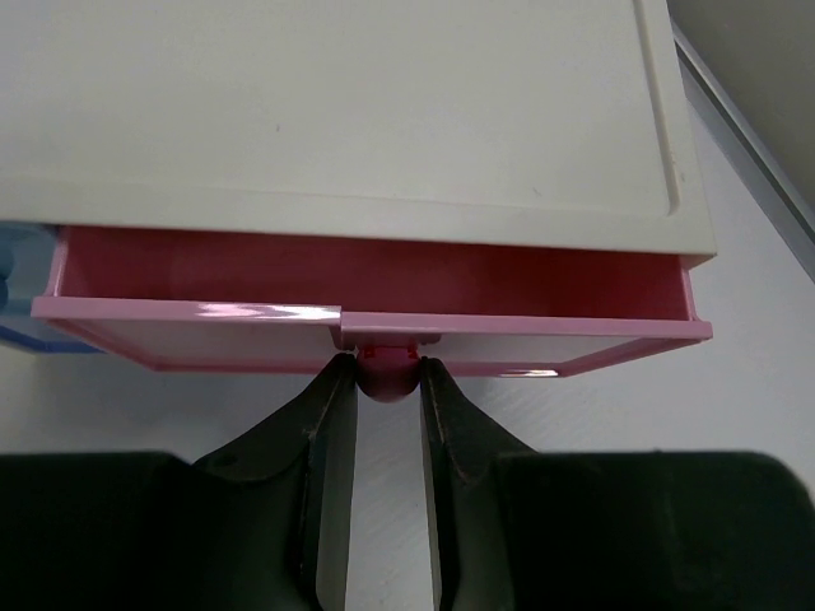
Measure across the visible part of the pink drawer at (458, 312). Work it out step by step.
Real span ≈ 14.8 cm
Opposite edges: (45, 295), (708, 323)
Span in the image = √((708 - 45)² + (323 - 295)²) = 664 px
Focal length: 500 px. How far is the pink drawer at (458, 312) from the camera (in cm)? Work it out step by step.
Distance = focal length · real span / span in the image = 500 · 14.8 / 664 = 11.1 cm
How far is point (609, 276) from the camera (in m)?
0.156
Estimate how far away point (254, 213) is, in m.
0.106
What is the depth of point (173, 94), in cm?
10.8
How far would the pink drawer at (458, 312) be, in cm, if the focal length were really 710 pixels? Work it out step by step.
Distance = focal length · real span / span in the image = 710 · 14.8 / 664 = 15.8 cm
